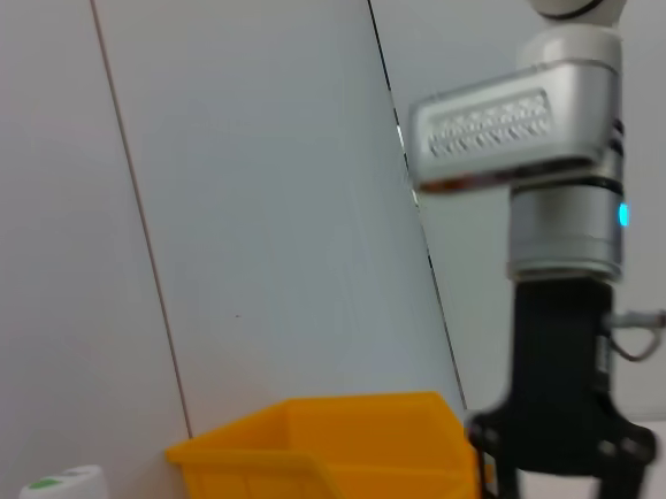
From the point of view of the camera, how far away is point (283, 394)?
689 millimetres

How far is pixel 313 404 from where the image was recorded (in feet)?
2.106

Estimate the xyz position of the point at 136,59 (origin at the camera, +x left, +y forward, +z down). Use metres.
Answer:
(0.177, 0.632, -0.171)

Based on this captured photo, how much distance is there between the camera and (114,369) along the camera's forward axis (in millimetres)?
564

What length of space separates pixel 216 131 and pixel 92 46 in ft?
0.450

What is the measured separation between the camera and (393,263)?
0.851 metres

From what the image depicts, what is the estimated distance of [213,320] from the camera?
25.29 inches

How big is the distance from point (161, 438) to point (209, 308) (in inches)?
4.77

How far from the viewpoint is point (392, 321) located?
0.831 m

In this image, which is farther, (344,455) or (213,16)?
(213,16)

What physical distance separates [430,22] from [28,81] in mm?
493

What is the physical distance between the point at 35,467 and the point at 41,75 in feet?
0.992

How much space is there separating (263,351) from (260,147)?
21.0 cm

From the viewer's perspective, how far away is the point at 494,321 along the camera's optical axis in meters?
0.860

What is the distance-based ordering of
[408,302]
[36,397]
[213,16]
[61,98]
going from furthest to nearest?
[408,302] → [213,16] → [61,98] → [36,397]

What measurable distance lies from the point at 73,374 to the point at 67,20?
0.960ft

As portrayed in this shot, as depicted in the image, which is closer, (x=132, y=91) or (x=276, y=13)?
(x=132, y=91)

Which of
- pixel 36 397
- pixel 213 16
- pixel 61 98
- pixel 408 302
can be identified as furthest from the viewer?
pixel 408 302

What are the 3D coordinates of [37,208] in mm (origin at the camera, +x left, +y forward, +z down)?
(227, 541, -31)

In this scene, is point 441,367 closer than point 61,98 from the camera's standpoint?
No

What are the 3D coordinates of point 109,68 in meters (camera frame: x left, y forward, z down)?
(0.193, 0.610, -0.157)

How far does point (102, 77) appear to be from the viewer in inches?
23.72

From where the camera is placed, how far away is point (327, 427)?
632 millimetres
